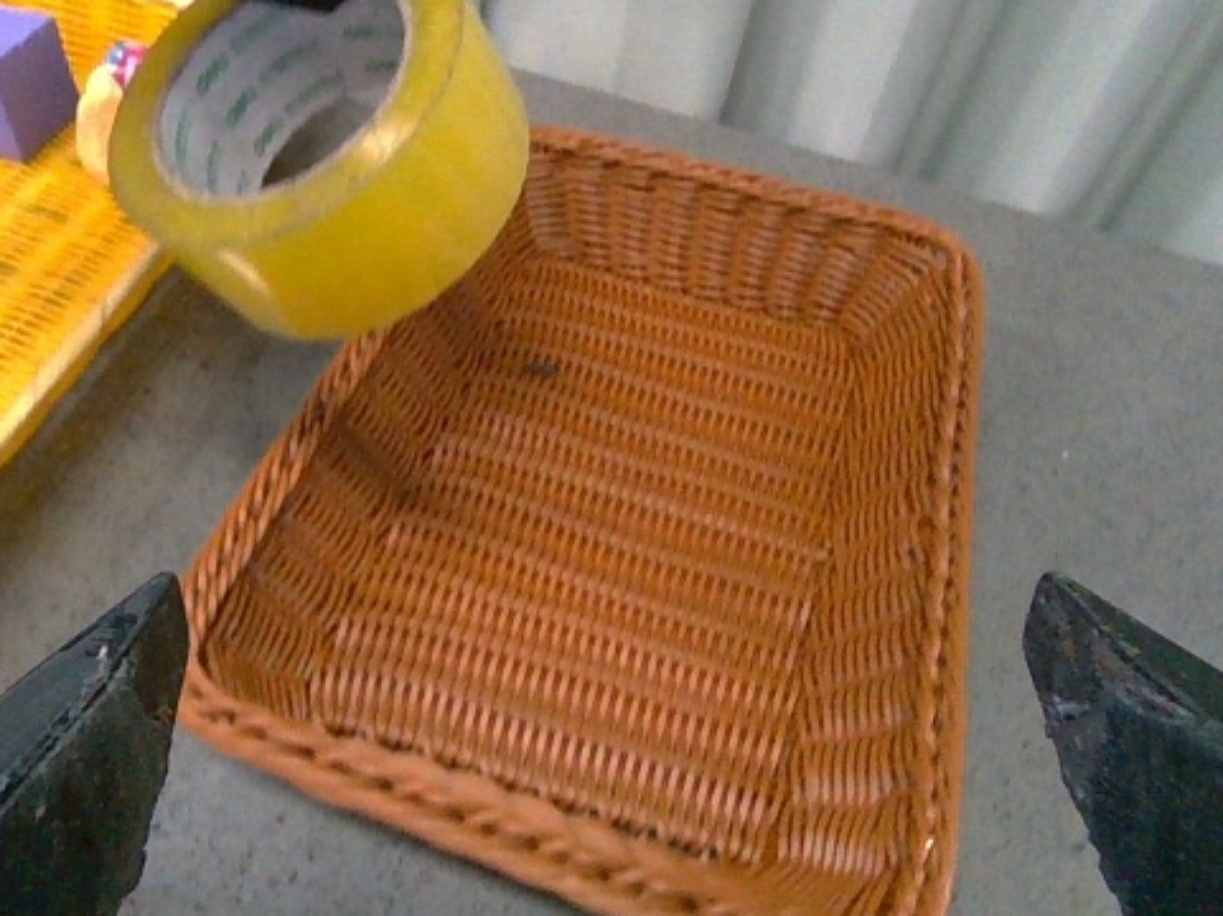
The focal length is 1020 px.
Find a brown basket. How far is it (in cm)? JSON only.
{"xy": [586, 589], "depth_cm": 39.3}
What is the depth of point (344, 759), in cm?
29.1
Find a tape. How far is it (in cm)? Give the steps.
Location: (326, 164)
Opposite edges: (157, 241), (492, 47)
Apparent span = √((492 − 157)² + (241 − 47)²) = 387 px
True span ≈ 10.1 cm
Distance from the camera = focal length × true span ÷ apparent span = 1020 × 10.1 ÷ 387 = 26.6 cm
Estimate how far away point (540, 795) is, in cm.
33.6
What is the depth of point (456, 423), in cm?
44.6
